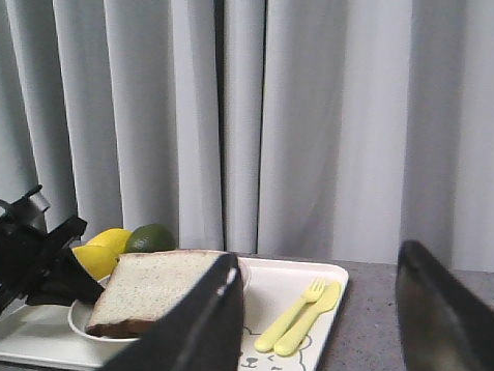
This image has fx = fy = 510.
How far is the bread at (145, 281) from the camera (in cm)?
59.6
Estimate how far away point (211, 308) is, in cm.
8.7
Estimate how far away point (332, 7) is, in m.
0.74
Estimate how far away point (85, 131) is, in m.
0.84
